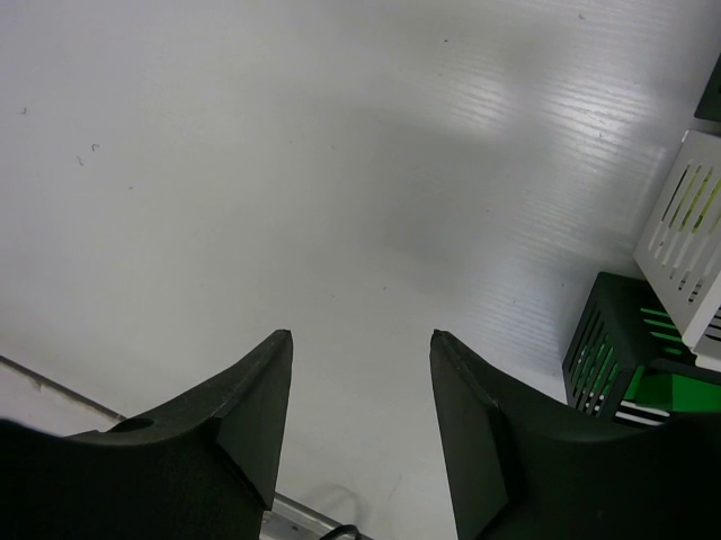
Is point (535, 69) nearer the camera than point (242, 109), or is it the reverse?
point (535, 69)
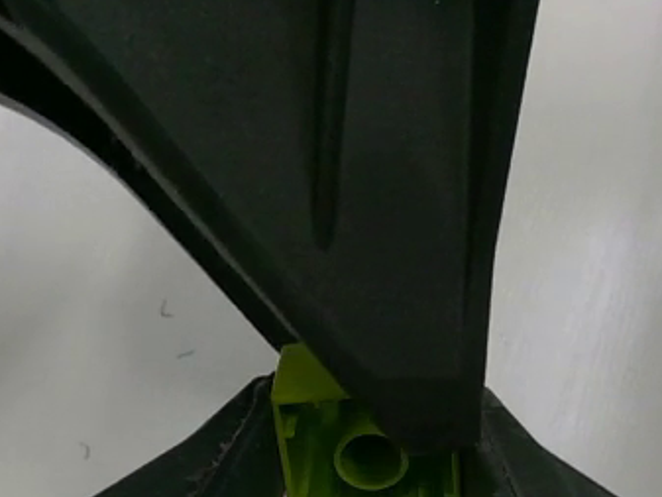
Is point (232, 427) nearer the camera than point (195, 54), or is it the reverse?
point (195, 54)
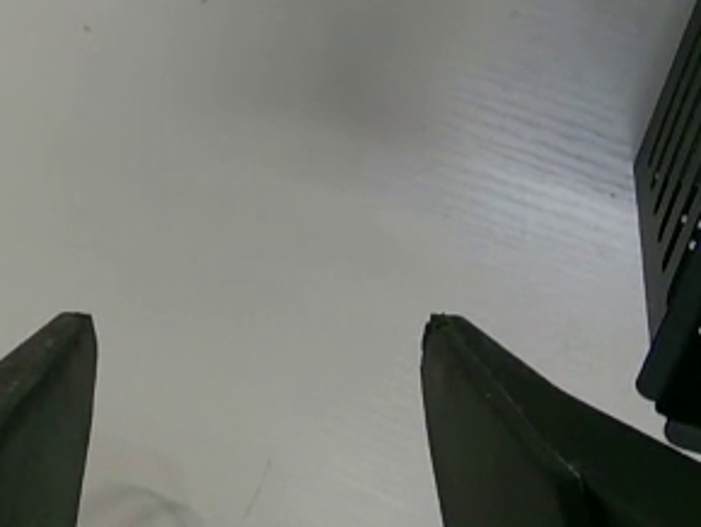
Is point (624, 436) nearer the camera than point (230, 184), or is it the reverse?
point (624, 436)
